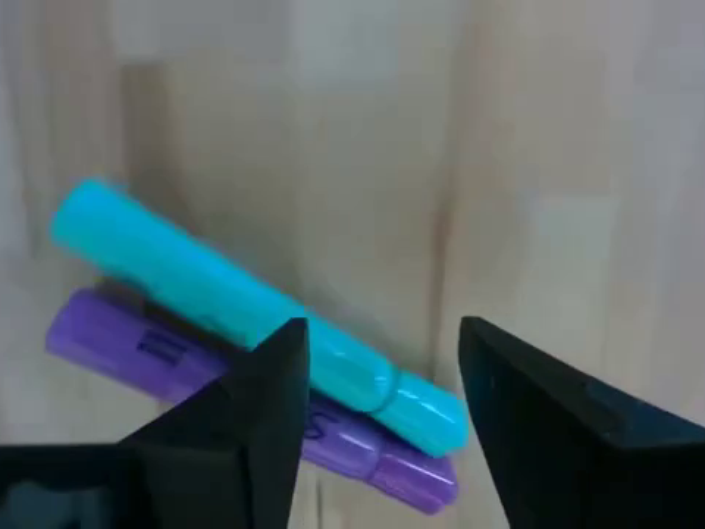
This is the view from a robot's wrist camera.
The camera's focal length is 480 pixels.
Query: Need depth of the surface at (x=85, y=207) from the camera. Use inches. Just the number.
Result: 4.3
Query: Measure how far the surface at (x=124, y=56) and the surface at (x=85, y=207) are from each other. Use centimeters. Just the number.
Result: 3.8
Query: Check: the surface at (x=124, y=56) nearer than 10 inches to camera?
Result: Yes.
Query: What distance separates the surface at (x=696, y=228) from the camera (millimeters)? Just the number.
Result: 135
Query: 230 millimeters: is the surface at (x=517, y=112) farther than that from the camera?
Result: No.
